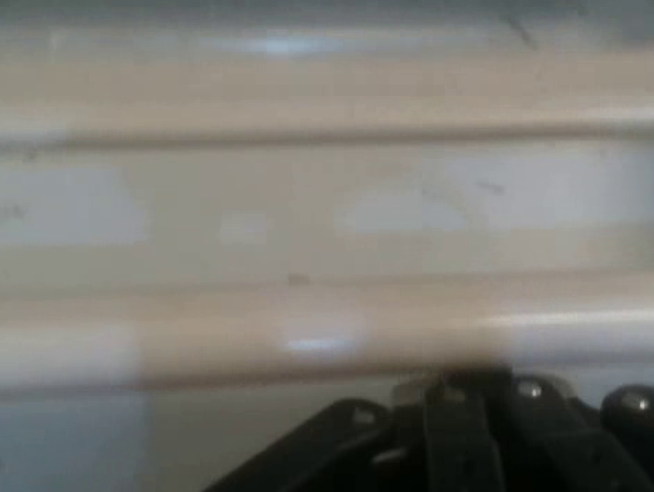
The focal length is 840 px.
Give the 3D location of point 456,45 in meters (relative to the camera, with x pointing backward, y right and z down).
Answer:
(-0.362, 0.056, -0.087)

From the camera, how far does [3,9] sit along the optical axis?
35.2 centimetres

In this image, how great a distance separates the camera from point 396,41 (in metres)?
0.362

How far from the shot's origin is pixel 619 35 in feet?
1.218

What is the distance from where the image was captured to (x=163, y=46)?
1.157 feet

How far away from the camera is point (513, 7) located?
0.370 metres

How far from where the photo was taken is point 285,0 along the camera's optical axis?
365 mm

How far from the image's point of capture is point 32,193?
323mm

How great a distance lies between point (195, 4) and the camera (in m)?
0.360

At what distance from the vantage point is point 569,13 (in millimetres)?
372
